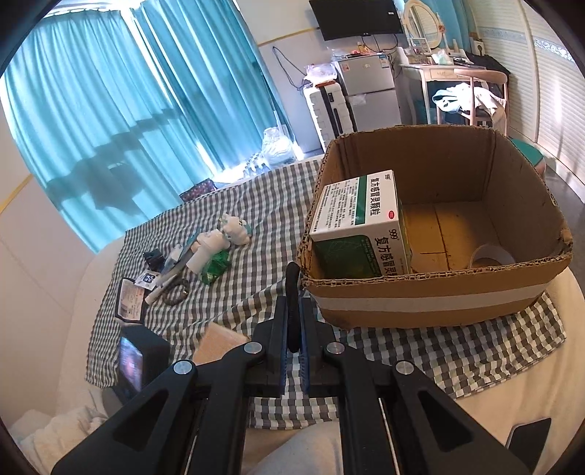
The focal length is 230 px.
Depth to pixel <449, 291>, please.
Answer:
14.3 cm
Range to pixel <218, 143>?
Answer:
206.7 cm
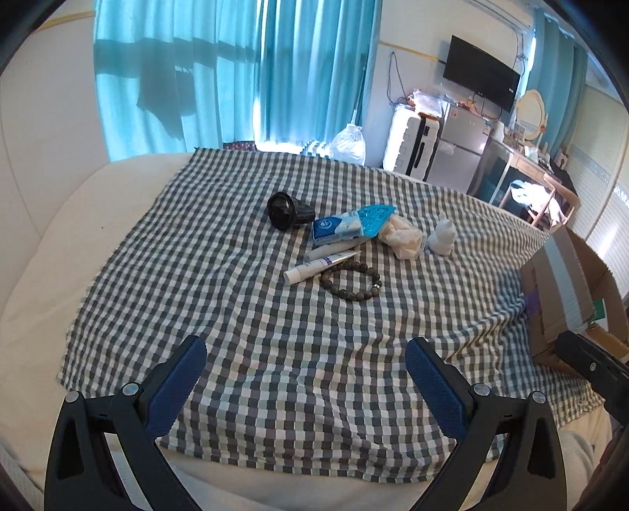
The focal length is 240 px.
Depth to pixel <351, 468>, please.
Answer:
18.1 cm
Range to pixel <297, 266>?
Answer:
32.4 cm
